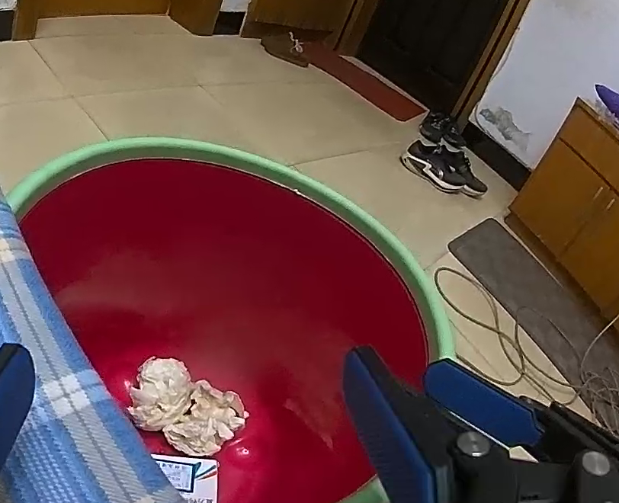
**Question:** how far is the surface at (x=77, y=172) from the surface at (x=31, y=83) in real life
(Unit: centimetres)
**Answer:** roughly 128.2 centimetres

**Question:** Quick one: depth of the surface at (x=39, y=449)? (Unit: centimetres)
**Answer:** roughly 11.4 centimetres

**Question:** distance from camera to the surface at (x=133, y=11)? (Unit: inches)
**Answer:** roughly 74.3 inches

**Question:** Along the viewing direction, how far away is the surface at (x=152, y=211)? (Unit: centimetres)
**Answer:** roughly 29.5 centimetres

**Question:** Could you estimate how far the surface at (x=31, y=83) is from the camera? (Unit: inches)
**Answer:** roughly 46.9 inches

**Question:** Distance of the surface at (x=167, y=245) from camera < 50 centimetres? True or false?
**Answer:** true

